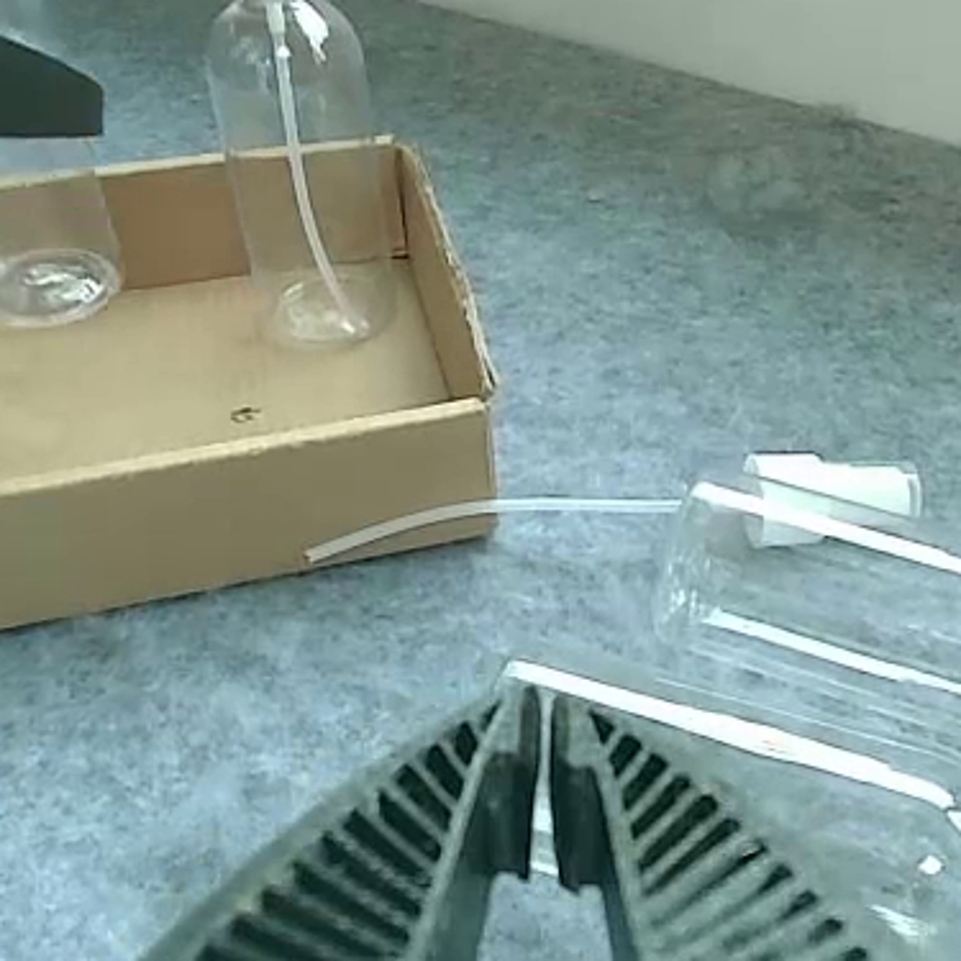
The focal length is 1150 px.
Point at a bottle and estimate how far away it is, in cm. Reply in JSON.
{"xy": [283, 52], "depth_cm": 29.1}
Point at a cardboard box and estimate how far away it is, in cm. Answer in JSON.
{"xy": [44, 506], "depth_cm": 24.0}
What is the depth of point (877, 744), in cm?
24.1
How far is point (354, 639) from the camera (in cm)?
26.2
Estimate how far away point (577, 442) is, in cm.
31.6
